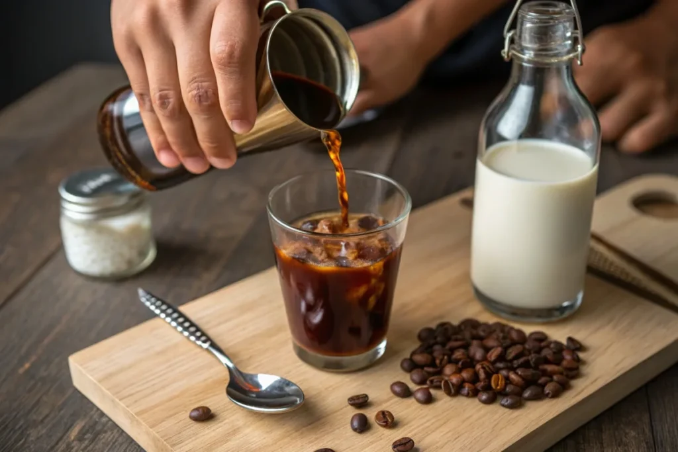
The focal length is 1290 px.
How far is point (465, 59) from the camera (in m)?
1.113
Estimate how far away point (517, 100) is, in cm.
76.0
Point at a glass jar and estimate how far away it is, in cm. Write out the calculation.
Pixel: (105, 224)
Edge pixels: (82, 171), (127, 276)
Span in pixels = sqrt((127 - 82)^2 + (276 - 171)^2) = 114 px
Actual span ≈ 7.5 cm
Depth = focal length * actual span / span in pixels = 1290 * 7.5 / 114 = 84.9 cm
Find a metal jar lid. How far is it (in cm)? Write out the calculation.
Pixel: (98, 194)
Edge pixels: (59, 194), (143, 194)
Span in pixels = 143 - 59 = 84 px
Actual span ≈ 5.5 cm
Depth = focal length * actual span / span in pixels = 1290 * 5.5 / 84 = 84.5 cm
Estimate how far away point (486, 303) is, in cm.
79.4
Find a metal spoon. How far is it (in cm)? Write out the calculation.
Pixel: (241, 380)
Edge pixels: (138, 290), (289, 411)
Span in pixels = sqrt((289 - 138)^2 + (411 - 290)^2) = 193 px
Actual span ≈ 10.8 cm
Depth = focal length * actual span / span in pixels = 1290 * 10.8 / 193 = 72.2 cm
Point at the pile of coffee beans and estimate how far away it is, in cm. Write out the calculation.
Pixel: (488, 363)
Edge pixels: (400, 363), (581, 363)
Span in pixels = 581 - 400 = 181 px
Actual span ≈ 10.3 cm
Depth = focal length * actual span / span in pixels = 1290 * 10.3 / 181 = 73.4 cm
